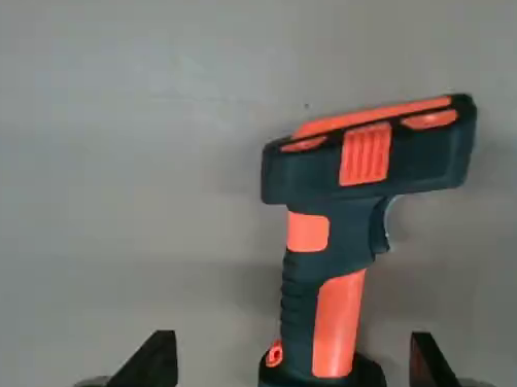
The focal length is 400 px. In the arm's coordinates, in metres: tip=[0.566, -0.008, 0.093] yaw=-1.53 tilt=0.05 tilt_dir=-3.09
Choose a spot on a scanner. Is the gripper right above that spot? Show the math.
Scanner: at (355, 254)
Where the gripper would land: (303, 284)
Offset right in the image ≈ 0.028 m
Offset up in the image ≈ 0.018 m
Image right, in the arm's axes = (cos(yaw), sin(yaw)) = (cos(-1.53), sin(-1.53)) = (0.041, -0.999)
Image up, in the arm's axes = (-sin(yaw), cos(yaw)) = (0.999, 0.041)
Move = offset right × image right + offset up × image up = 0.028 × (0.041, -0.999) + 0.018 × (0.999, 0.041) = (0.019, -0.027) m
Target = tip + move = (0.566, -0.008) + (0.019, -0.027) = (0.585, -0.035) m
Distance to move = √(0.019² + (-0.027)²) = 0.033 m
Lined up (within 0.02 m)? 0.033 ≥ 0.02, so no
